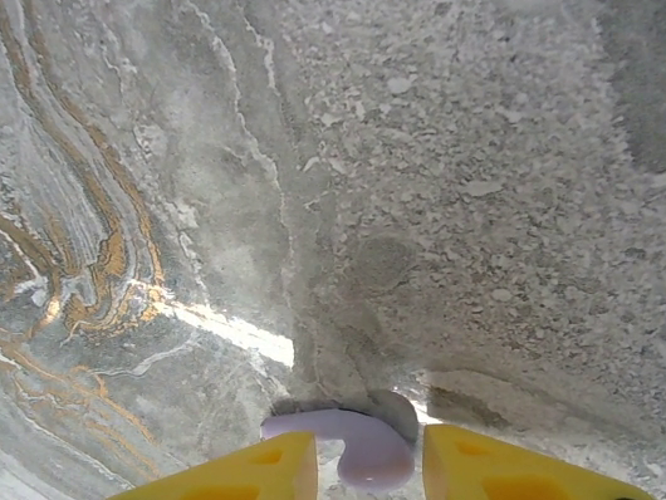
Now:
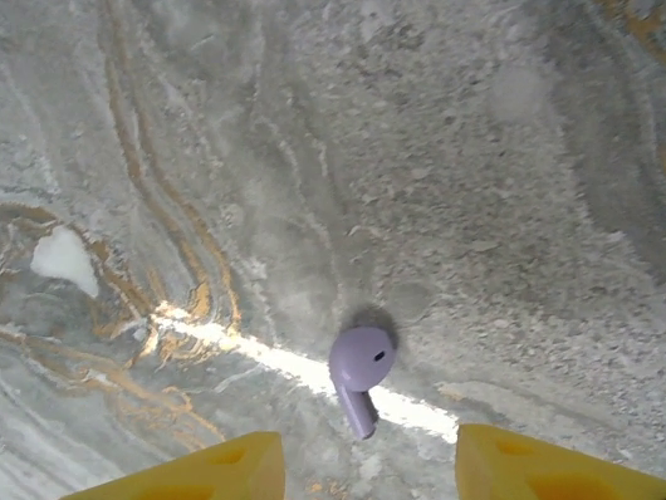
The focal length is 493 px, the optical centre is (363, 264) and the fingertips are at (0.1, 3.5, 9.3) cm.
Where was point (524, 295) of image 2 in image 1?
[534, 258]
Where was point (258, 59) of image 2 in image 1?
out of view
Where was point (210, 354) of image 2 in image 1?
[127, 326]
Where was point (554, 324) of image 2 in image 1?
[572, 298]
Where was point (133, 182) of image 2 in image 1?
[22, 94]
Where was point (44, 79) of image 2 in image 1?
out of view
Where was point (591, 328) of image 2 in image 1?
[621, 304]
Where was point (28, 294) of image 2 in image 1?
out of view
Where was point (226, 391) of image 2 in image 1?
[149, 373]
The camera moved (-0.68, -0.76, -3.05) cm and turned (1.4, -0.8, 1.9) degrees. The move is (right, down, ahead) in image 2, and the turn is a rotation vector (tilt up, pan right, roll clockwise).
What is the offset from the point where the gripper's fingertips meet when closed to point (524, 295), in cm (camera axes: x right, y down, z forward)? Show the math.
Same point in image 1: (534, 258)
Lens distortion: small
With the camera's turn undone = (534, 258) rotated by (-1.4, 0.8, -1.9) degrees = (542, 264)
Parallax in y = 264 - 295 = -31 px
Pixels from centre = 264 - 264 = 0 px
Depth = (focal length * move down - pixels from centre * move ahead) / parallax = (493 * (-0.76) - 0 * (-3.05)) / (-31) = (-374.68 - 0) / (-31) = -374.68 / (-31) = 12.1 cm
Right of the camera = (x - centre x) * depth / focal length = (524 - 363) * 12.1 / 493 = 4.0 cm
Down from the camera = (y - centre y) * depth / focal length = (295 - 264) * 12.1 / 493 = 0.8 cm
From the fingertips = (right, down, depth) - fingertips = (4.0, 0.8, 12.1) - (0.1, 3.5, 9.3) = (3.9, -2.7, 2.8) cm
Would the fingertips close on that exact spot? no
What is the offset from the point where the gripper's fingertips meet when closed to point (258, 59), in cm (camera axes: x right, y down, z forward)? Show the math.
Same point in image 1: out of view, so can't triangulate
Depth by eye: about 11.4 cm
Right of the camera = (x - centre x) * depth / focal length = (258 - 363) * 11.4 / 493 = -2.4 cm
Down from the camera = (y - centre y) * depth / focal length = (59 - 264) * 11.4 / 493 = -4.7 cm
From the fingertips = (right, down, depth) - fingertips = (-2.4, -4.7, 11.4) - (0.1, 3.5, 9.3) = (-2.5, -8.2, 2.1) cm
Would the fingertips close on that exact spot? no
